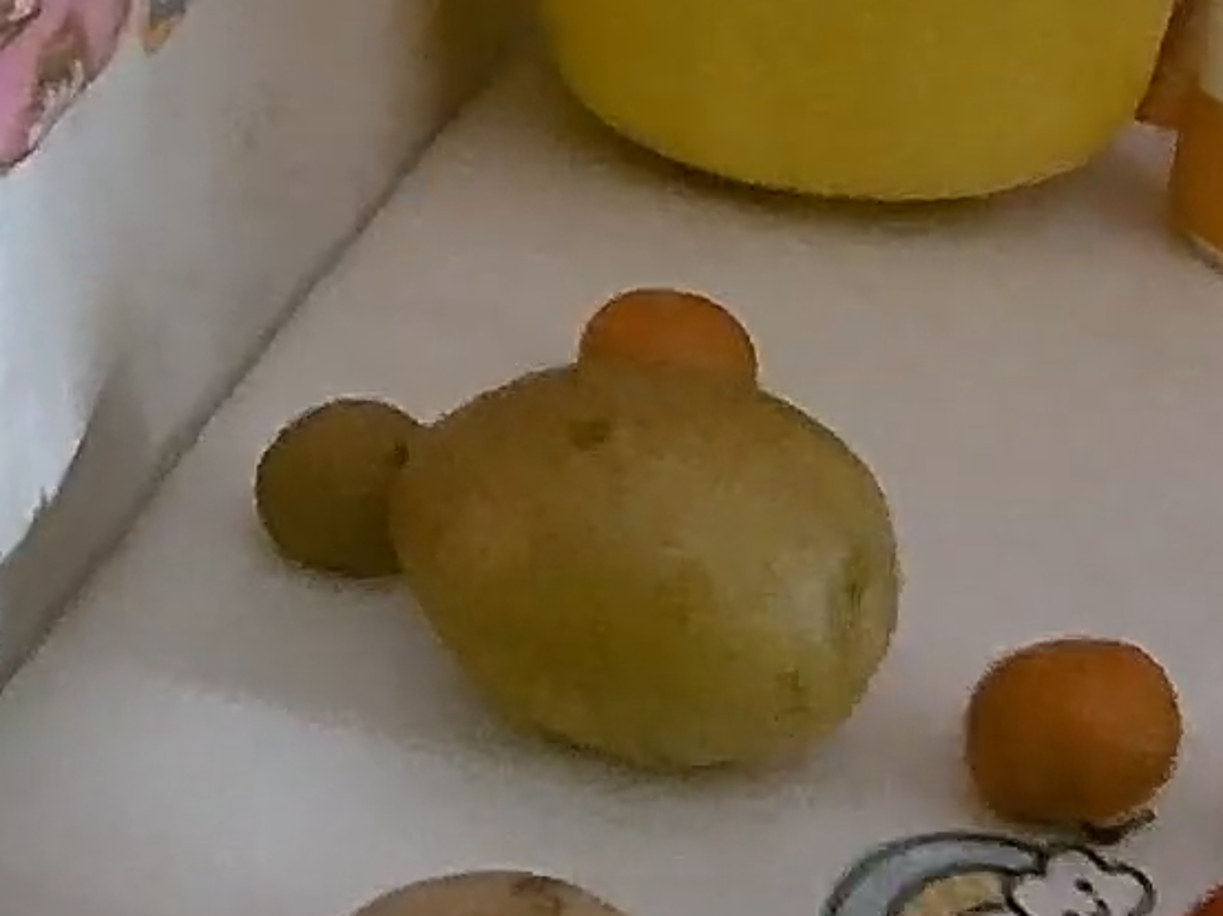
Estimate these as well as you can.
Prompt: Tell me the width of the large yellow-brown fruit @ 664,574 in the real world. Answer in centimeters.
Response: 6.4 cm

Prompt: distance the yellow bowl @ 823,34 and the large yellow-brown fruit @ 664,574
Answer in centimeters.
Response: 20.9 cm

Prompt: From this vantage point, how far off is the large yellow-brown fruit @ 664,574, in centimeters?
Response: 19.5 cm

